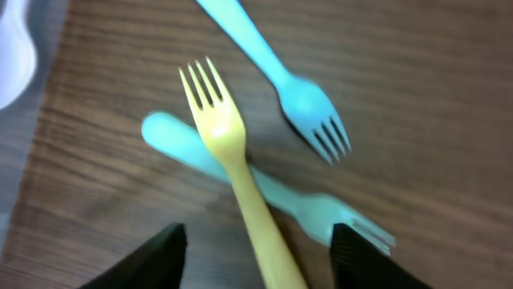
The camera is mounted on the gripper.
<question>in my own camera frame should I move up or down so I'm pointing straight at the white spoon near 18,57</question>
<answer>Up in the wrist-cam view.</answer>
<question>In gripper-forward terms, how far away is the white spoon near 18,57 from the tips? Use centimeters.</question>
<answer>Approx. 9.6 centimetres.</answer>
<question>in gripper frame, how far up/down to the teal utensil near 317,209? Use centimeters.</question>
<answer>The gripper's vertical error to the teal utensil near 317,209, expressed in its own frame, is 2.7 centimetres down.</answer>
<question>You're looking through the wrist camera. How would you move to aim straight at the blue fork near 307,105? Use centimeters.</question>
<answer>Translate 3.0 centimetres to the right and 2.9 centimetres up.</answer>
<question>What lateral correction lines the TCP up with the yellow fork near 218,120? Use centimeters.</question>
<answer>2.0 centimetres to the left, more or less.</answer>
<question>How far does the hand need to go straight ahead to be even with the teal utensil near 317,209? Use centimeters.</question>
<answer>About 5.0 centimetres.</answer>
